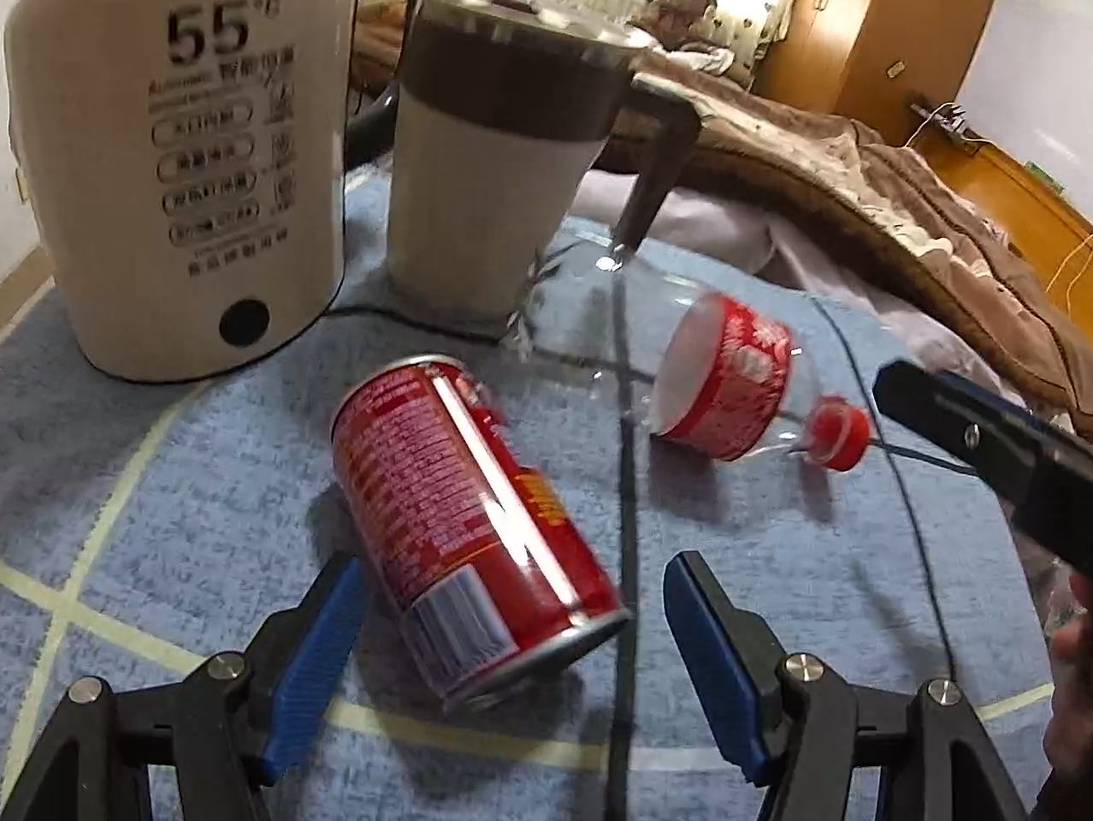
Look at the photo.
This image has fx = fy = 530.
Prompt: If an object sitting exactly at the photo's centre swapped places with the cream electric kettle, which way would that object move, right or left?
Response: left

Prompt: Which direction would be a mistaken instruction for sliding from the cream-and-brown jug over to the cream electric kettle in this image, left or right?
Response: right

